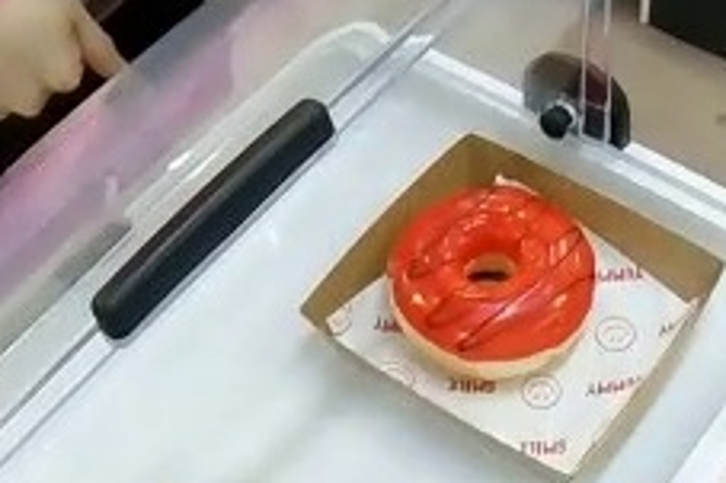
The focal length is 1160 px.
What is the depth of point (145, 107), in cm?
37.8
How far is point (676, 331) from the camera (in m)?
0.503
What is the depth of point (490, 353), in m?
0.484
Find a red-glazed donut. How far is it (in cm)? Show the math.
Pixel: (494, 267)
Edges: (403, 328), (586, 236)
Span in the image = √((586 - 403)² + (328 - 236)²) = 205 px
Physical span ≈ 9.1 cm
Depth = focal length × physical span / span in the image = 1160 × 9.1 / 205 = 51.5 cm
